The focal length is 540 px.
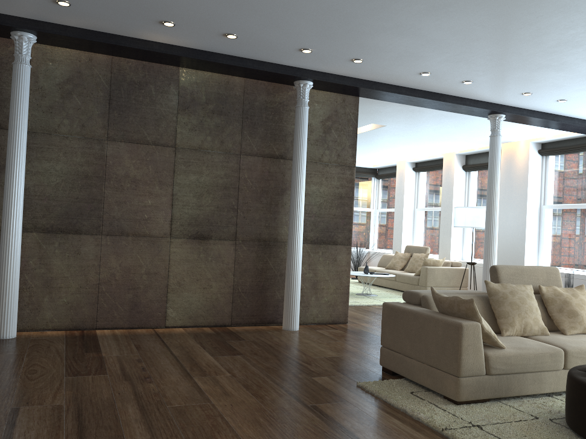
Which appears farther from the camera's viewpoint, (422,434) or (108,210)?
(108,210)

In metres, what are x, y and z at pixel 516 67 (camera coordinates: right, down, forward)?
(2.37, -1.60, 5.66)

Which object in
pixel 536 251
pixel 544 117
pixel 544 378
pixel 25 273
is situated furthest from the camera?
pixel 536 251

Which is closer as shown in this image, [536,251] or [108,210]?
[108,210]

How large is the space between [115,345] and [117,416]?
6.20ft

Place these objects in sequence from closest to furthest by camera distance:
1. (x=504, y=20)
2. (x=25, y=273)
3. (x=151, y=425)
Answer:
(x=151, y=425)
(x=504, y=20)
(x=25, y=273)

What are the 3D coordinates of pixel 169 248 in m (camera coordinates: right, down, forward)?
(-1.36, 0.32, 5.92)

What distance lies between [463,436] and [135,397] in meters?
2.08

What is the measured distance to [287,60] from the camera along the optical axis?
19.0ft

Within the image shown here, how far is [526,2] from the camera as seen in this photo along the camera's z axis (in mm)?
4090

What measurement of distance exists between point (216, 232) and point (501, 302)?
315 cm

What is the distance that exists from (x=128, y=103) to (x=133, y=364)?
9.29 feet

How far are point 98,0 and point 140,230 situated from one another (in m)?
2.36

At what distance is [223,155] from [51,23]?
7.08ft

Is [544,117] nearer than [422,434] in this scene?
No

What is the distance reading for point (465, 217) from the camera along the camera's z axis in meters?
9.53

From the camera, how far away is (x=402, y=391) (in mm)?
3924

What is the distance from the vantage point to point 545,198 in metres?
9.87

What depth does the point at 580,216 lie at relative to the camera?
9.16m

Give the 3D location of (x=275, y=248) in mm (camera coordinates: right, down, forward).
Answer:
(-210, 351, 6409)

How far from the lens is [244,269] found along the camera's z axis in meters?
6.26

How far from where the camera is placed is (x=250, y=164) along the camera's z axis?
628cm

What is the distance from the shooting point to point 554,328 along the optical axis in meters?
4.71
